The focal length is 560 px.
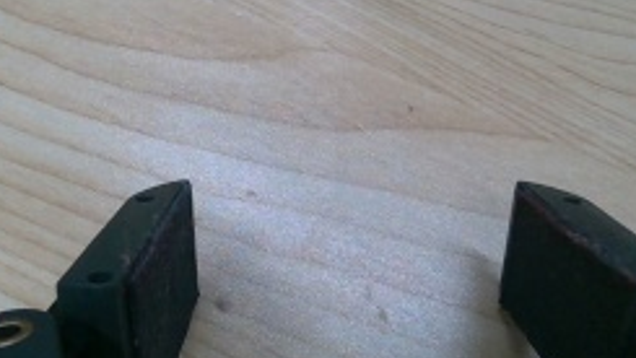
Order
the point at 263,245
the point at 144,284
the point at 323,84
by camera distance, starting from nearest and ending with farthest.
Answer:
the point at 144,284, the point at 263,245, the point at 323,84

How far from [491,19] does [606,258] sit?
94 millimetres

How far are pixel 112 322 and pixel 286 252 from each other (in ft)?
0.166

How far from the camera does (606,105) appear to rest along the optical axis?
133mm

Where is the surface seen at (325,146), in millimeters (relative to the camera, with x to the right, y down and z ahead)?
(2, -7, 124)

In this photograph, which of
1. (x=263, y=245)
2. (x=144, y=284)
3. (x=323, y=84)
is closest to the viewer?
(x=144, y=284)

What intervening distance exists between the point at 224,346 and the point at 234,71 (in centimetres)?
6.6

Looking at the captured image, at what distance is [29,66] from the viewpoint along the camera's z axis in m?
0.134

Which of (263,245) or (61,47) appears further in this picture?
(61,47)

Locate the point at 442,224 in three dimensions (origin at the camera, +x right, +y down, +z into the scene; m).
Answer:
(0.025, 0.009, 0.115)

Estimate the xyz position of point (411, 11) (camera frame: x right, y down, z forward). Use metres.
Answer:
(0.024, -0.043, 0.147)

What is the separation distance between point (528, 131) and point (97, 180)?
9.6cm

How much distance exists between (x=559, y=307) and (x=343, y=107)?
0.069 m

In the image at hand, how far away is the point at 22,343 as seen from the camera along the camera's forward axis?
59 millimetres

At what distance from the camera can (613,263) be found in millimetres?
67

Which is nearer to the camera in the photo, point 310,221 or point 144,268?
point 144,268

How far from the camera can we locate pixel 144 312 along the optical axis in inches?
2.67

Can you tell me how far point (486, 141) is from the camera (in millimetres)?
126

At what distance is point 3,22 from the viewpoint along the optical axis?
142 millimetres

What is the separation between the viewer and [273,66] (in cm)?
13.6

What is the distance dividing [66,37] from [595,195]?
0.129 meters

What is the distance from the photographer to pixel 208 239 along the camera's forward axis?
0.111 m
